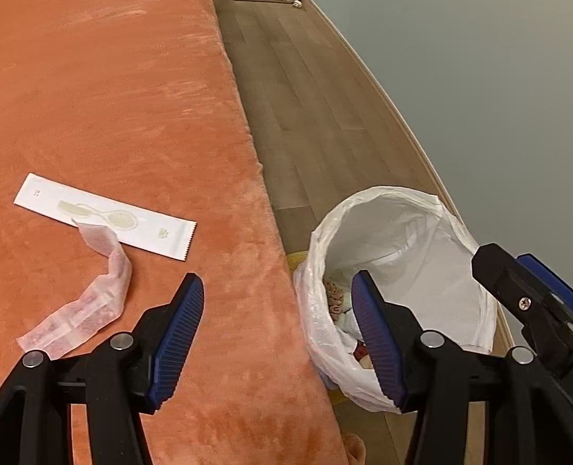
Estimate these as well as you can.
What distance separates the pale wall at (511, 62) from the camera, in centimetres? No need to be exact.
Roughly 68 centimetres from the viewpoint.
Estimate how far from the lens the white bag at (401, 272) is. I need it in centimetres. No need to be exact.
It's about 47 centimetres away.
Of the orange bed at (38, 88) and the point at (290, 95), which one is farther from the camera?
I'd go with the point at (290, 95).
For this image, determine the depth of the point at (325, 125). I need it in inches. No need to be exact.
46 inches from the camera.
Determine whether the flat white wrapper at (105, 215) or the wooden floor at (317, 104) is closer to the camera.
The flat white wrapper is nearer the lens.
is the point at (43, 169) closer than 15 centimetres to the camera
No.
